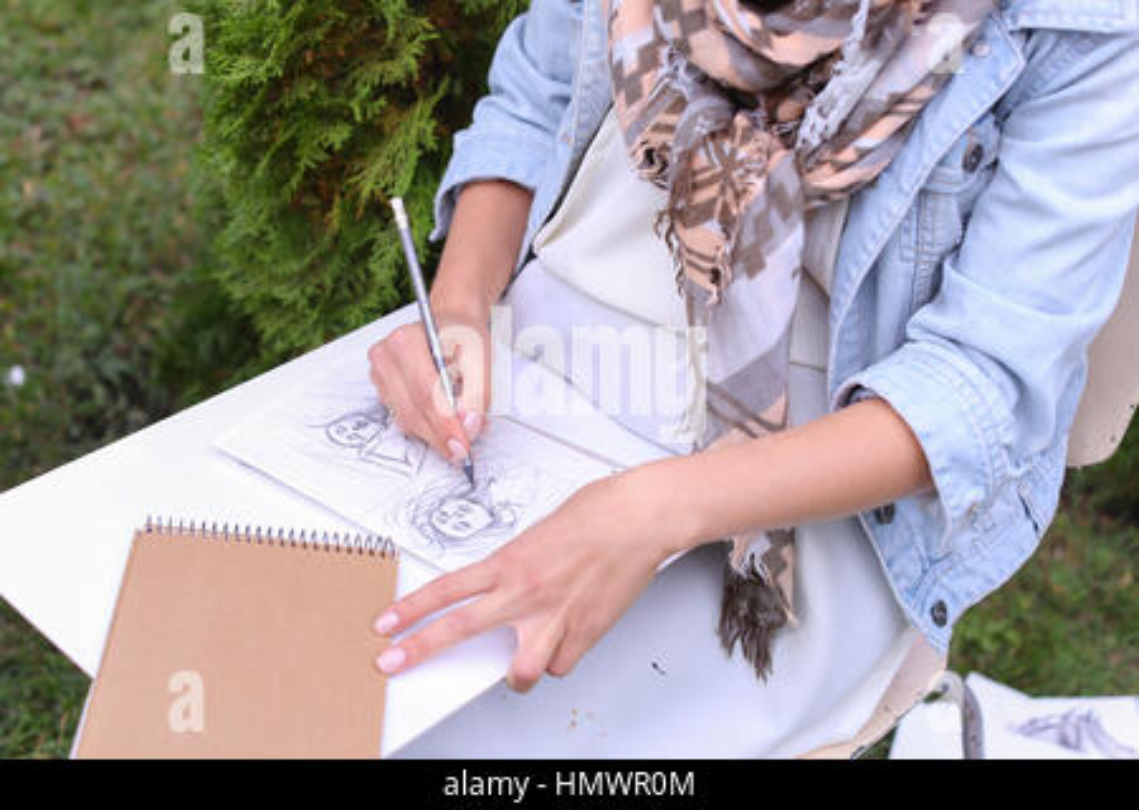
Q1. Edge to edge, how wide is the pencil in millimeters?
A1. 6mm.

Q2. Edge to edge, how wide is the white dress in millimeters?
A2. 372mm.

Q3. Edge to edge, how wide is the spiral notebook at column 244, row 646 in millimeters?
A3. 154mm.

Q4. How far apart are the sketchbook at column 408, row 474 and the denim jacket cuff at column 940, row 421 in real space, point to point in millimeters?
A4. 296mm.

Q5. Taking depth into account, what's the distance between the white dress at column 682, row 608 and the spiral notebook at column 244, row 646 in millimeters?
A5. 271mm.

